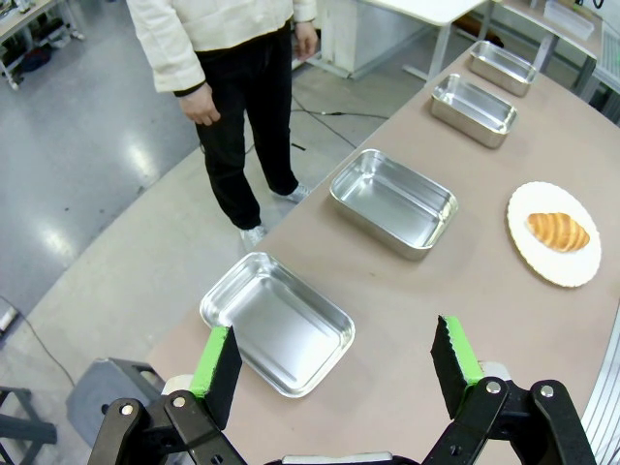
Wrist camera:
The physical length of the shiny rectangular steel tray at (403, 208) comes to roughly 18.7 centimeters.
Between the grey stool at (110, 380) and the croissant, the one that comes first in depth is the croissant.
